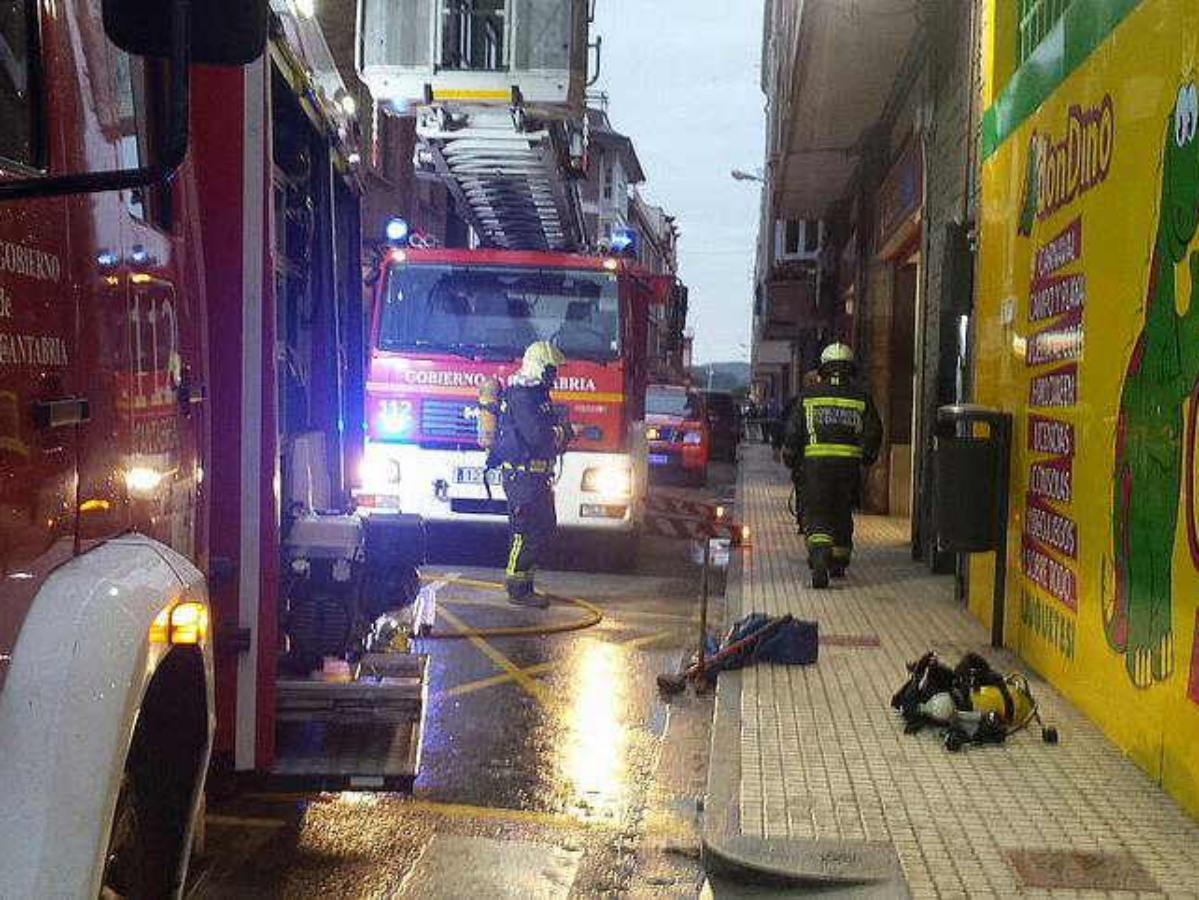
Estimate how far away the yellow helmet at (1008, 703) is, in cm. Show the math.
Edges: (971, 705), (1038, 706)
Physical size ~ 28.8 cm
Apparent size = sqrt((1038 - 971)**2 + (706 - 705)**2) = 67 px
Focal length ~ 1490 px
Distance = focal length * physical size / apparent size = 1490 * 28.8 / 67 = 640.5 cm
